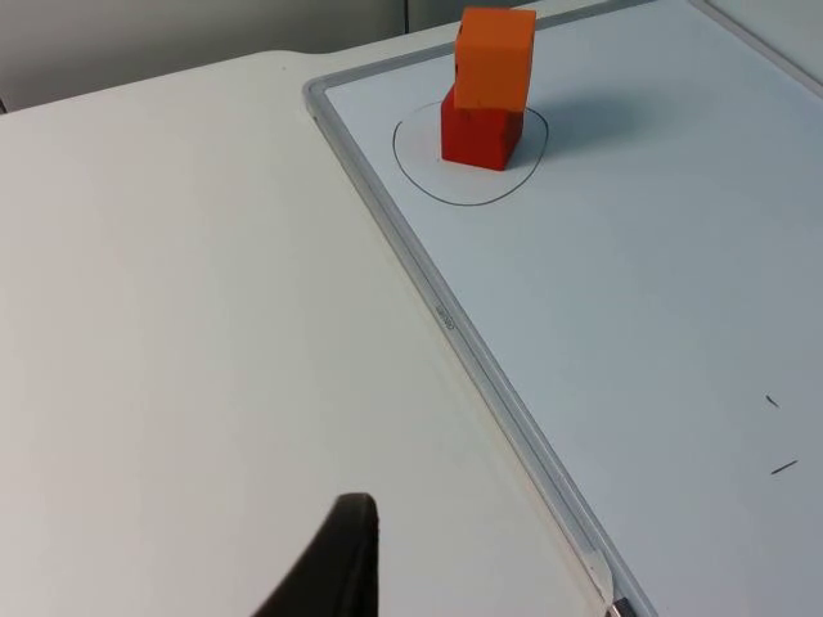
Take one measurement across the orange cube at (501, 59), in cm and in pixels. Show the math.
Actual size ≈ 5.1 cm
Endpoints: (456, 57), (532, 61)
Apparent size = sqrt((532 - 456)^2 + (61 - 57)^2) = 76 px
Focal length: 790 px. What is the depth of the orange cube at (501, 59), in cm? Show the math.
Distance = focal length * actual size / apparent size = 790 * 5.1 / 76 = 53.0 cm
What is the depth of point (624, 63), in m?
0.691
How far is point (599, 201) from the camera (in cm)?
57.4
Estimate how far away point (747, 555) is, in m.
0.395
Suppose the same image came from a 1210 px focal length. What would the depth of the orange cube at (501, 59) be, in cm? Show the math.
Distance = focal length * actual size / apparent size = 1210 * 5.1 / 76 = 81.2 cm
